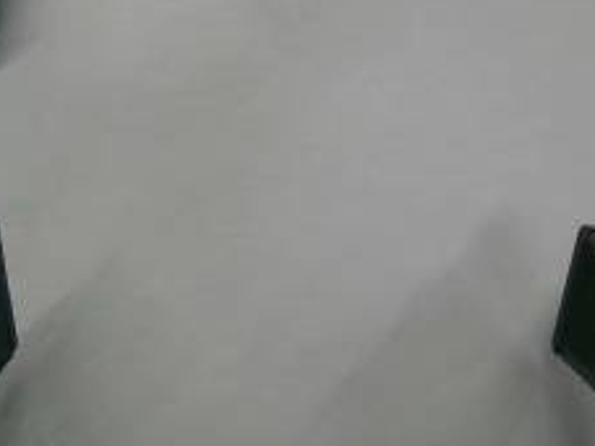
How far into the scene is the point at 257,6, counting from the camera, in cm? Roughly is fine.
14cm
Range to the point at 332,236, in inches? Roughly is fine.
5in
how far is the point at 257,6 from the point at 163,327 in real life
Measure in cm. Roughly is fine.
8cm
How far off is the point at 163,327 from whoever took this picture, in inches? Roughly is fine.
4in
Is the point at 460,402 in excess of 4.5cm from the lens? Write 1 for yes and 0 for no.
1
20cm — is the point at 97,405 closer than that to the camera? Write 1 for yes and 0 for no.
1
